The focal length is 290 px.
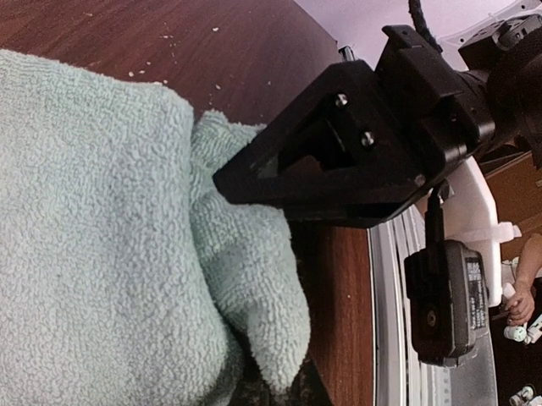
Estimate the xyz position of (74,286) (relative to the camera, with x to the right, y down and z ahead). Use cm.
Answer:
(-5.9, 2.2, 6.6)

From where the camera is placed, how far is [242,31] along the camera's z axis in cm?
22.8

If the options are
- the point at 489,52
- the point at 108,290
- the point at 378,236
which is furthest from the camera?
the point at 378,236

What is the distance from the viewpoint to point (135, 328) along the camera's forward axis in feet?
0.24

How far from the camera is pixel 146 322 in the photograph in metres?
0.07

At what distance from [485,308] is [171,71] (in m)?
0.20

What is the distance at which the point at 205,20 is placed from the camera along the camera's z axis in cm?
19.3

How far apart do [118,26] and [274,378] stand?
0.19 m

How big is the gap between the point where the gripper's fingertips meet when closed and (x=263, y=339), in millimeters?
27

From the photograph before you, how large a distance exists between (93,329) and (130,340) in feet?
0.04

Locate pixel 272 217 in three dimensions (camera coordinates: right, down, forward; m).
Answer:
(-0.002, 0.002, 0.101)

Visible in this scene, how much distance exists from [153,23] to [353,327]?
234 mm

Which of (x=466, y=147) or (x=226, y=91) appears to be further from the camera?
(x=226, y=91)

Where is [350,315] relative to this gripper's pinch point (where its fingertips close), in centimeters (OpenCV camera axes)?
(4.3, 1.1, 7.0)

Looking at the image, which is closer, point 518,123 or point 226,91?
point 518,123

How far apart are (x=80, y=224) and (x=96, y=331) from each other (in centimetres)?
3.3

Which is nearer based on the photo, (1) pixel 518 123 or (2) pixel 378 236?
(1) pixel 518 123

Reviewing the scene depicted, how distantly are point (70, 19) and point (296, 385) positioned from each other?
0.641ft

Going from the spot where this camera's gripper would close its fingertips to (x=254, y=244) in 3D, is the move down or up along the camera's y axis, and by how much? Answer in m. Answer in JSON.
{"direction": "up", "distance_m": 0.043}

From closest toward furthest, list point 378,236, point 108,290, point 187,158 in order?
1. point 108,290
2. point 187,158
3. point 378,236

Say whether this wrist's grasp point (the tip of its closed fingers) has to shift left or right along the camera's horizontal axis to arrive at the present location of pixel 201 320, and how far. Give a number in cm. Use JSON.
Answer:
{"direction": "left", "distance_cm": 2.4}

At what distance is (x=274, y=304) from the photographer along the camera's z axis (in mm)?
78

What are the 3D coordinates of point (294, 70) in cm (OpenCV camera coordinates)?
(1.6, -14.3, 26.6)

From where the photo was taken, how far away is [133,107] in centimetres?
9.0

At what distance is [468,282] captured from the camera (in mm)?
93

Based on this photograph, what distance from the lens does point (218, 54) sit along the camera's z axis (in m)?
0.18

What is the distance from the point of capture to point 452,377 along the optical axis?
23.9 cm
